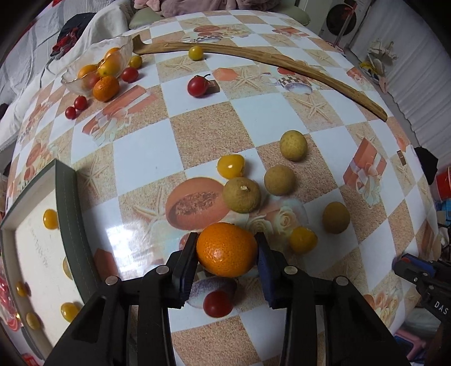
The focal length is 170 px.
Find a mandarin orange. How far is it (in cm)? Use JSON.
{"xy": [227, 249], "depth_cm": 9.0}
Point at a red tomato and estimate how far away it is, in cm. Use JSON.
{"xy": [217, 303], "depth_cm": 10.1}
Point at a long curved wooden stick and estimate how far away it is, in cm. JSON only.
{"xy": [253, 57], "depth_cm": 19.0}
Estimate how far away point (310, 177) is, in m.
0.149
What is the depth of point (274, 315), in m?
0.114
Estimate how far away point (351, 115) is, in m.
0.180
